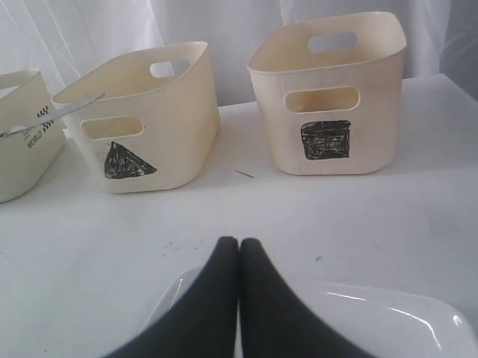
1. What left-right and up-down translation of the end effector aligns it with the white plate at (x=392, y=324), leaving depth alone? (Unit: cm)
13.0 right, then 15.7 down
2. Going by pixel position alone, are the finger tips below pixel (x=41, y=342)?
no
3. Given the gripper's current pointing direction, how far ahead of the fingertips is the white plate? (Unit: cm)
14.0
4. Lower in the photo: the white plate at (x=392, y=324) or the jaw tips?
the white plate at (x=392, y=324)
